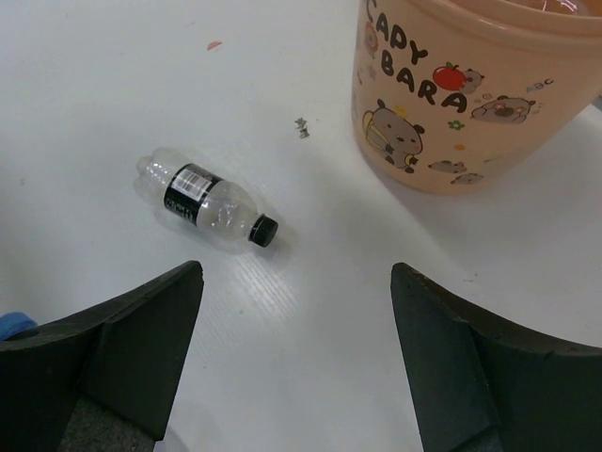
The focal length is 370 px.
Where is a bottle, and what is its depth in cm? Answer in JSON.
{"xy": [172, 183], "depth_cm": 36.5}
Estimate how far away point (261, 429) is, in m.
0.336
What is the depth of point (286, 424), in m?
0.338
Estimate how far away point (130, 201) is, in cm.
41.9
